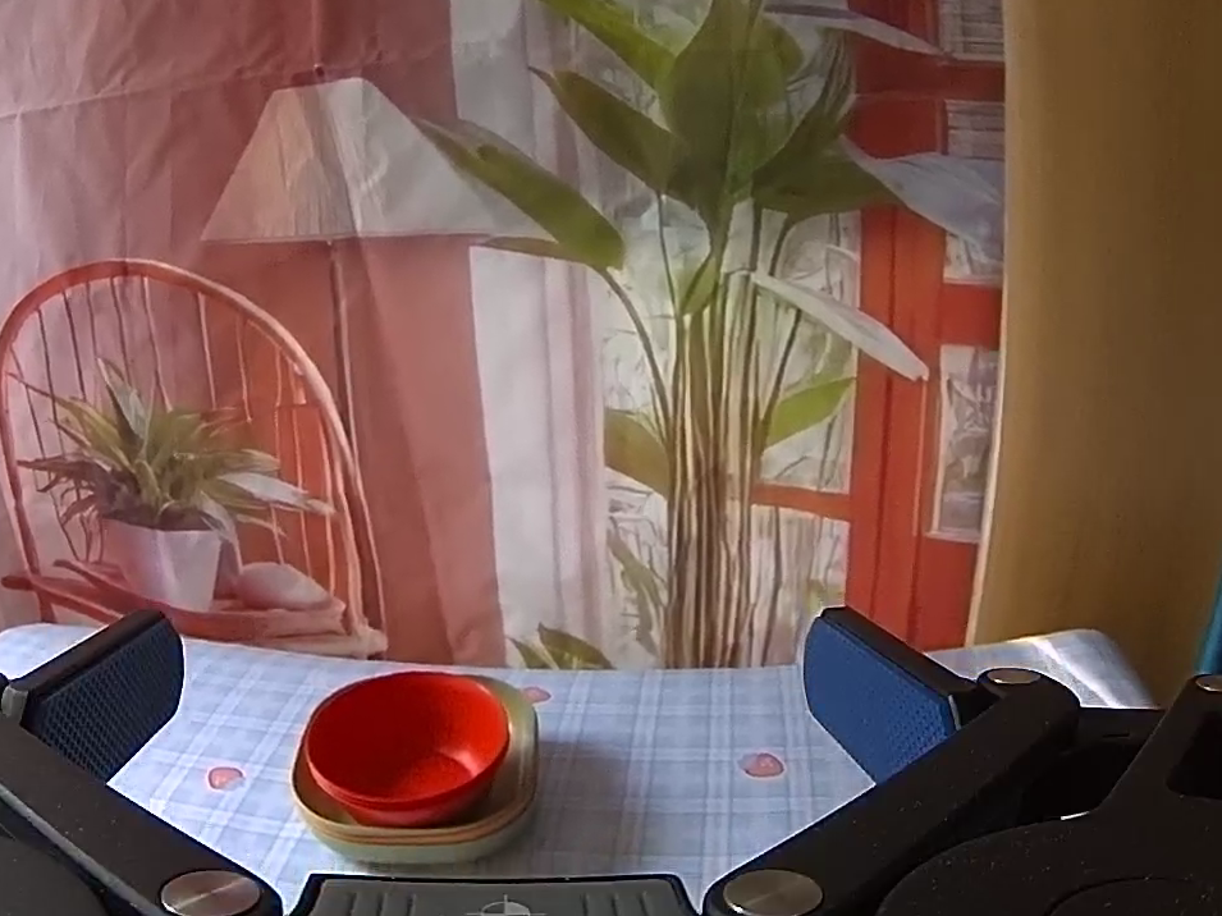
Give your best guess for how wide the orange bowl is. In m, please. Roughly is fine.
0.12
